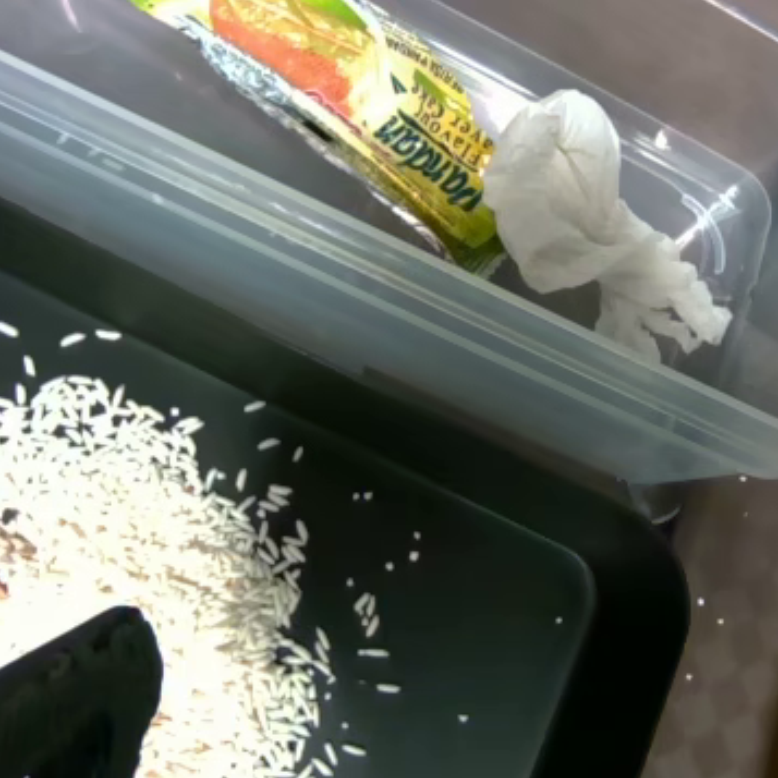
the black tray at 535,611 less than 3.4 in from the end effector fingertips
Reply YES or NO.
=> NO
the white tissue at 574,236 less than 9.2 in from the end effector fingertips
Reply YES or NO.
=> YES
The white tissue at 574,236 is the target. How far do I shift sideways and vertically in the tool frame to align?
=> 1.0 in to the right, 1.0 in up
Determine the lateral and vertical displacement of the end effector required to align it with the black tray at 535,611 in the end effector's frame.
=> 0.7 in to the right, 3.2 in down
